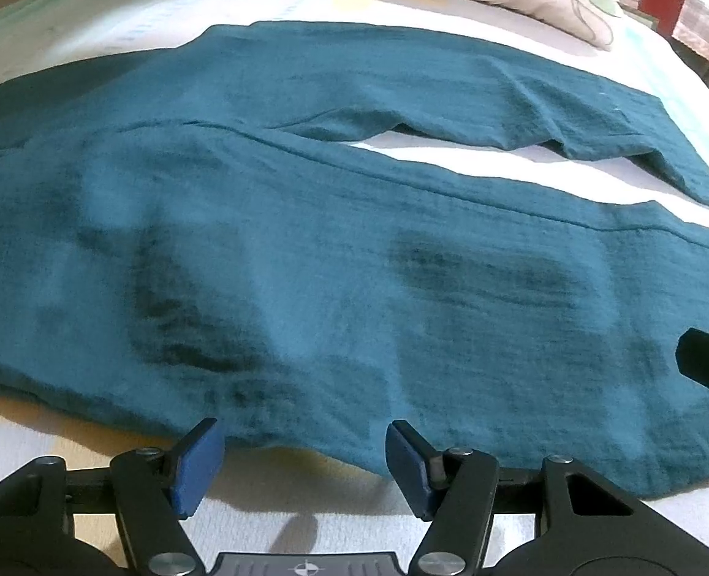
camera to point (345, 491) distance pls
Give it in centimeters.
16 centimeters
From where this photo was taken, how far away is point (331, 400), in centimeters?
17 centimeters
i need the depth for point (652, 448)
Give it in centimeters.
19 centimeters
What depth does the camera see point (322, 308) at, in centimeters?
21 centimeters
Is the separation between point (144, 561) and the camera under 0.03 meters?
no
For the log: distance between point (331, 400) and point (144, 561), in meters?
0.12 meters
